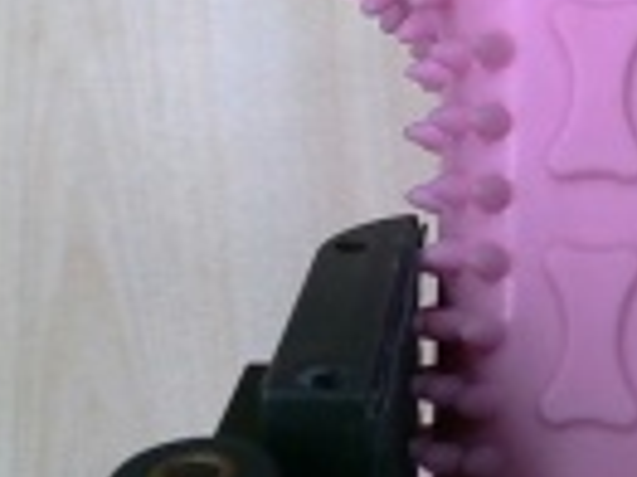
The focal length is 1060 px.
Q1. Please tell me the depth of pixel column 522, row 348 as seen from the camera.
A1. 75 millimetres

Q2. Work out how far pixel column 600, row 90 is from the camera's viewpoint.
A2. 74 millimetres

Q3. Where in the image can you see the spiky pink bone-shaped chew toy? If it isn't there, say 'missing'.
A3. column 600, row 245

